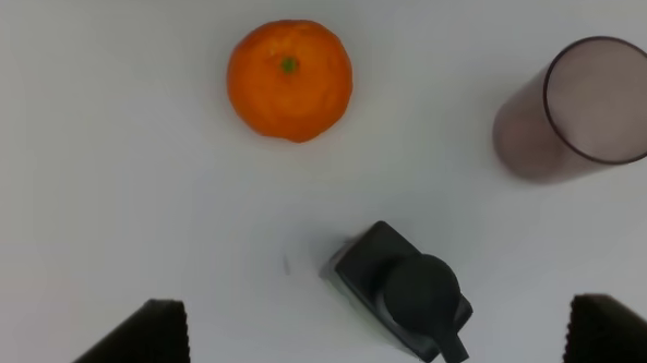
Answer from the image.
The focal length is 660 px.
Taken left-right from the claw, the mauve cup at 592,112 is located 128 millimeters right.
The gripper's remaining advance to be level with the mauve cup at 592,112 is 243 millimeters.
